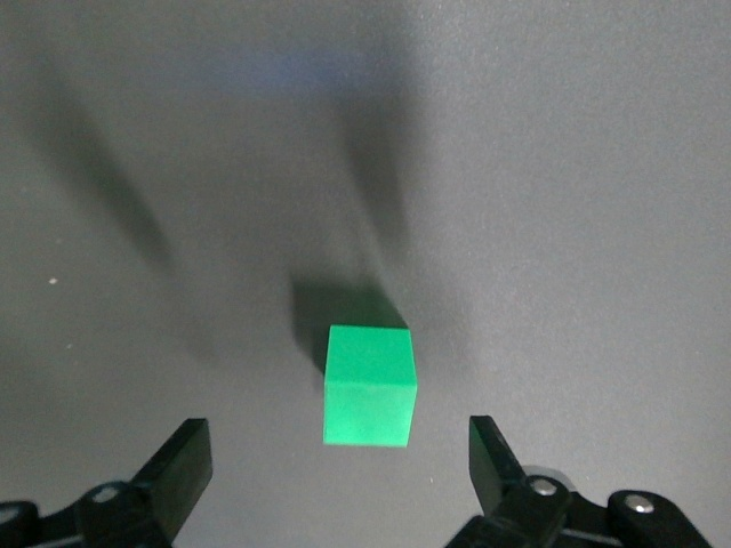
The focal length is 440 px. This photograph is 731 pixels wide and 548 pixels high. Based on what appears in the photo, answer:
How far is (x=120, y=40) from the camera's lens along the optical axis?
134 mm

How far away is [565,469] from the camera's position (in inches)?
9.72

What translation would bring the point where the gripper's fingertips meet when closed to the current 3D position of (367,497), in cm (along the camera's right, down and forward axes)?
(0.9, 6.6, 9.4)

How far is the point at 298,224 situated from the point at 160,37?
0.073 metres

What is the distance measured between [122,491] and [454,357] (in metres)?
0.139

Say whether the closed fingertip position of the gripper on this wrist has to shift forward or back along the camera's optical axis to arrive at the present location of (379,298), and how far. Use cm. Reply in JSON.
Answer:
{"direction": "forward", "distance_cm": 2.2}

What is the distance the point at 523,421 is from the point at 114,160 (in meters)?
0.216

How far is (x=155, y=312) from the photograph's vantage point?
7.42 inches

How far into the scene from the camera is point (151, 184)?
0.522 ft

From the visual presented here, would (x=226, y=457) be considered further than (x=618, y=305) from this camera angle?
Yes

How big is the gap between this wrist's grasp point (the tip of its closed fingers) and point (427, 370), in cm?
6.0

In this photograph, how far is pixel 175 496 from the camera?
123 mm

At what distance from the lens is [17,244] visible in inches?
6.72

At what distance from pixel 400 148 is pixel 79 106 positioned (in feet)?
0.352

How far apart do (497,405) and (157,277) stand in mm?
168

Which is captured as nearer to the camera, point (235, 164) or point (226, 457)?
point (235, 164)

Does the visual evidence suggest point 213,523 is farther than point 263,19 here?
Yes

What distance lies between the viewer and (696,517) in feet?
0.894

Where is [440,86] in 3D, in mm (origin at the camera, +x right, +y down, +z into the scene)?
(23, -62, 142)

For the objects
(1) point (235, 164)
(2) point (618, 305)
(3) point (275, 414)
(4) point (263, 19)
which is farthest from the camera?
(3) point (275, 414)

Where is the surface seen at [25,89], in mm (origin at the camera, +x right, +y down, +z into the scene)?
(-111, -61, 142)

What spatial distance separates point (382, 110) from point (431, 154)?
2.3 cm

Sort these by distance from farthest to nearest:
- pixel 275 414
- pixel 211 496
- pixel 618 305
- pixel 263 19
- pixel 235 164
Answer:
pixel 211 496
pixel 275 414
pixel 618 305
pixel 235 164
pixel 263 19

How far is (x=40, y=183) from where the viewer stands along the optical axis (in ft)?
0.518

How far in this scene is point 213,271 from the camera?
0.178m

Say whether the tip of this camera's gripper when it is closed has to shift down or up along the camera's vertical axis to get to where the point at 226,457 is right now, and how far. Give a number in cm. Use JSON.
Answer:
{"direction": "down", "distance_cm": 3.4}

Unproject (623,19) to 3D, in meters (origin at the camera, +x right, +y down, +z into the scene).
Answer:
(0.077, -0.078, 0.133)
